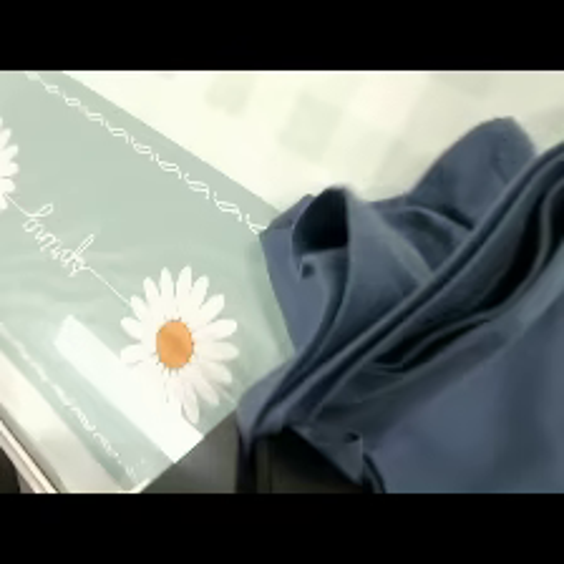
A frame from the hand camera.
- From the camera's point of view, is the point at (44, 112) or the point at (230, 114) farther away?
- That would be the point at (44, 112).
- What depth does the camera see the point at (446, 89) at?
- Approximately 13.1 inches.
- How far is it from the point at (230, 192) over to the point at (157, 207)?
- 2.8 inches
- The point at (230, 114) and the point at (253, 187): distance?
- About 2.6 inches apart.
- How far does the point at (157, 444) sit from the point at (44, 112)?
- Estimated: 12.6 inches.
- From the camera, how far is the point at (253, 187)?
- 16.0 inches or so.
